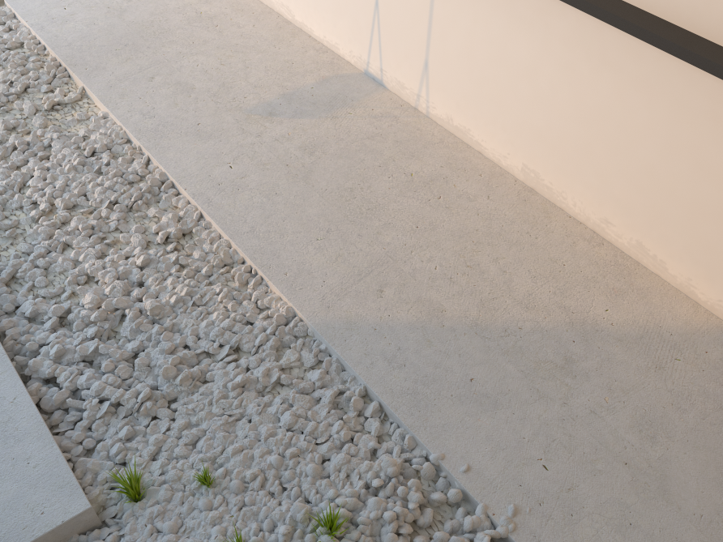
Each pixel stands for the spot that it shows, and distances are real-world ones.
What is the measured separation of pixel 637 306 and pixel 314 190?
1.24m

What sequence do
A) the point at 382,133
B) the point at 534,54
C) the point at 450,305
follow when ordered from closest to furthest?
the point at 450,305, the point at 534,54, the point at 382,133

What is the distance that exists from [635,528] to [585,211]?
3.94ft

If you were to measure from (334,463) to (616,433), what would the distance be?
0.81 metres

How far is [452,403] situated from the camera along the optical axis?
2088mm

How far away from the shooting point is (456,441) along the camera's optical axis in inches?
78.6

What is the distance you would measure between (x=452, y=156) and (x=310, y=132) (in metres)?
0.60

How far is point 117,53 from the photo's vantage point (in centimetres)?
350

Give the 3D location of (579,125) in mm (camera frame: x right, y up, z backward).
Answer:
(736, 487, -2497)

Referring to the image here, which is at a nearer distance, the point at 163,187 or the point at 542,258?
the point at 542,258

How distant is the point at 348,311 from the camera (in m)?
2.34

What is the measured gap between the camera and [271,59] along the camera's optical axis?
3472 mm

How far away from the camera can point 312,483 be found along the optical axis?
191 centimetres

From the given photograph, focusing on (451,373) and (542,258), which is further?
(542,258)

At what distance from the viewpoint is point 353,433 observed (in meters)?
2.05

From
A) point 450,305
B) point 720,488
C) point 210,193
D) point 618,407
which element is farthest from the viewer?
point 210,193

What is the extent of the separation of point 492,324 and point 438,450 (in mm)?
513

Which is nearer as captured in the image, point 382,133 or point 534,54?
point 534,54

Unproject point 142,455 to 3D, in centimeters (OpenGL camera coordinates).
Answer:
(-62, -52, -197)

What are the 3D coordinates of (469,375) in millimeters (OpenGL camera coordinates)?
(328, -318, -2161)

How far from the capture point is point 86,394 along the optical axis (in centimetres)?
209

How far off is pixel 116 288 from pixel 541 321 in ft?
4.62

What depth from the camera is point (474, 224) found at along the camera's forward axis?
105 inches
